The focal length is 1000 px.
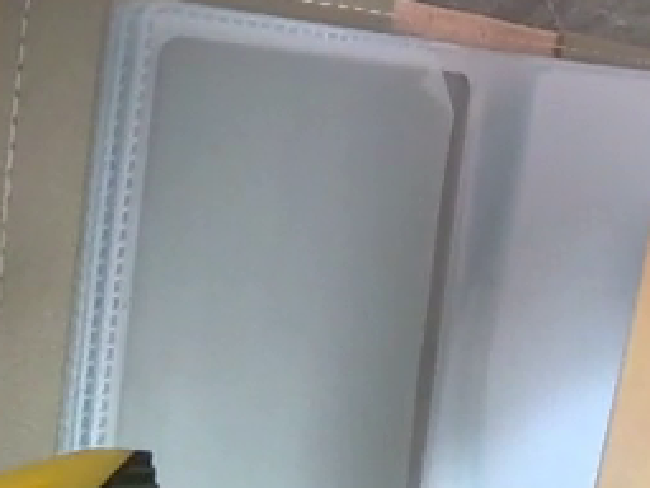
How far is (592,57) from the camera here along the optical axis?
0.189 meters

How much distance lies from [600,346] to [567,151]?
42 mm

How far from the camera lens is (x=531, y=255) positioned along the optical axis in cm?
17.7

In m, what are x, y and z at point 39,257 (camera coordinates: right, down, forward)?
(-0.032, 0.001, 0.121)

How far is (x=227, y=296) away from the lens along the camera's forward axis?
13.8 centimetres

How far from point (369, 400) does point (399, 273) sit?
2.0 cm

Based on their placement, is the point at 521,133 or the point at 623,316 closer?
the point at 521,133

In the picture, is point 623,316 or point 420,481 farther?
point 623,316

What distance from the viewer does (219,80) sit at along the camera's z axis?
0.433 feet

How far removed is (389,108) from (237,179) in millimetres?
28

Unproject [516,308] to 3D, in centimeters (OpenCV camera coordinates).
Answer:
(3.4, 1.2, 17.7)

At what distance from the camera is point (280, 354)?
0.145 metres

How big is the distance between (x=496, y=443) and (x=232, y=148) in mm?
79

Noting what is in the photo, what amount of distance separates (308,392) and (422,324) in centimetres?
2.3

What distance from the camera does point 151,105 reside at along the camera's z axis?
0.126m

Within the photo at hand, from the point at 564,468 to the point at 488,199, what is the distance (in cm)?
6.3

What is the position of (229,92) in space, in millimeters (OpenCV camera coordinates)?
(-12, -20, 133)

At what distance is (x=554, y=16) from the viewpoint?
0.591ft

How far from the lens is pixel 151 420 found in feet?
0.441

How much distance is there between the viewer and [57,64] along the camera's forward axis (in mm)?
120
